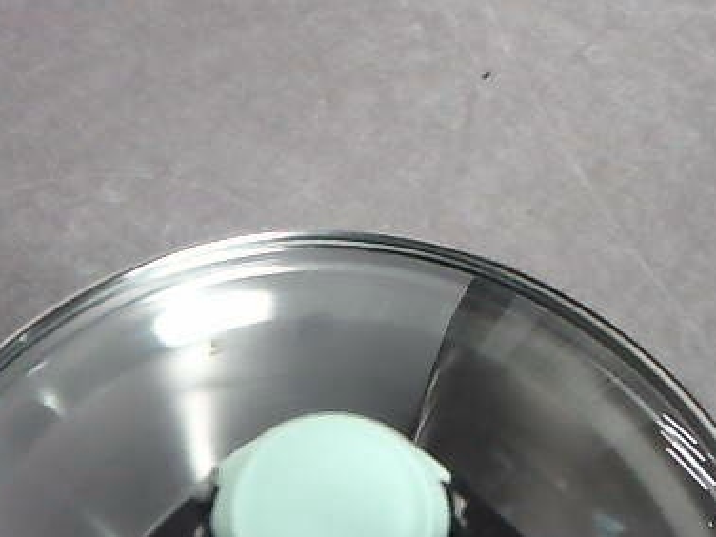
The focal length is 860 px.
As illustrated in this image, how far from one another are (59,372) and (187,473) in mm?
32

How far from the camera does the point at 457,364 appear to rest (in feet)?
0.578

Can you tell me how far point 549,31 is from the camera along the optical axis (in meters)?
0.459

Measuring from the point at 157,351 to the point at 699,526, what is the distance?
0.108 meters

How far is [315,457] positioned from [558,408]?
2.91 inches

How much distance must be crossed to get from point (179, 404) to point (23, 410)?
0.030 metres

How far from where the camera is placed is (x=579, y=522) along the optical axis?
15.8 centimetres

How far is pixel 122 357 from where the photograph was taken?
174 millimetres

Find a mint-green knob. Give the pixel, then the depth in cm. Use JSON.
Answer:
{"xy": [334, 526], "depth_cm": 10.2}

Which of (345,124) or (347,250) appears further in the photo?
(345,124)

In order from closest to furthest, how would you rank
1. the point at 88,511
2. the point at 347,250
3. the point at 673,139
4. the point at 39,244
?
1. the point at 88,511
2. the point at 347,250
3. the point at 39,244
4. the point at 673,139

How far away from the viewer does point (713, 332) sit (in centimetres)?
34.9

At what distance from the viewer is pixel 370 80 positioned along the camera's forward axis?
43.5 centimetres

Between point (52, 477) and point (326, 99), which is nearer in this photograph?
point (52, 477)

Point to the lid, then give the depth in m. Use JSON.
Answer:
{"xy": [278, 397], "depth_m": 0.179}

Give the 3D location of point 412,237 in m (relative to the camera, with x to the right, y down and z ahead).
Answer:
(0.023, -0.014, 0.375)

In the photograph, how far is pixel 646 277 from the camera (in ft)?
1.198

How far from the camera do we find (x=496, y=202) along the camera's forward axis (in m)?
0.388

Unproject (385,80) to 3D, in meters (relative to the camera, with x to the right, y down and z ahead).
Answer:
(0.014, -0.093, 0.435)
